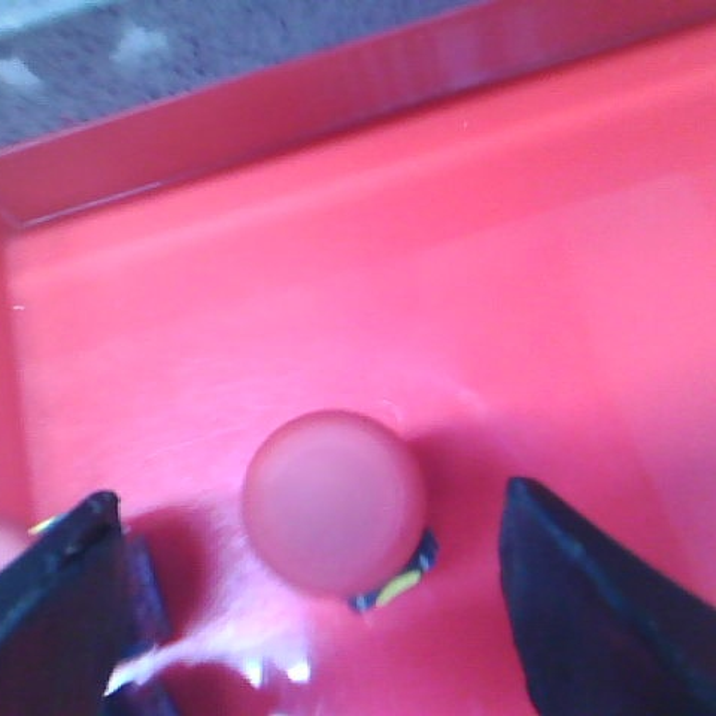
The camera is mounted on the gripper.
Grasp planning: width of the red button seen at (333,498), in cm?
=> About 3.6 cm, judging by the image.
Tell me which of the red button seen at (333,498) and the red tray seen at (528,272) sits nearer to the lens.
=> I'd say the red button.
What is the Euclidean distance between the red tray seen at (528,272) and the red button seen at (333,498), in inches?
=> Somewhere around 4.8 in.
